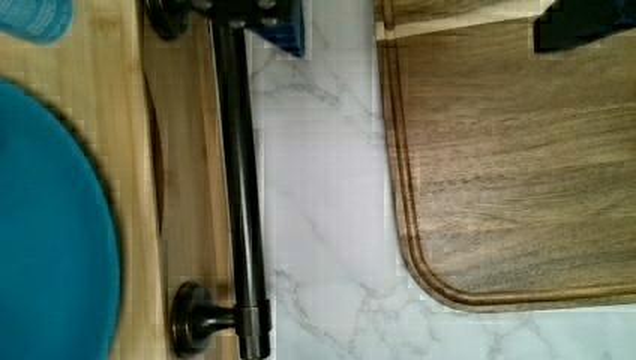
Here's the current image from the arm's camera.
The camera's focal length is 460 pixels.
In camera coordinates, the surface at column 99, row 176 has a depth of 27.9 cm.
In the real scene, the surface at column 446, row 218 and the surface at column 291, row 168 are separated by 13.5 cm, point to point.
The estimated depth of the surface at column 53, row 120 from the camera is 26.4 cm.
In camera coordinates, the surface at column 53, row 74 has a depth of 28.3 cm.
The estimated depth of the surface at column 477, row 140 from the camera is 36.4 cm.
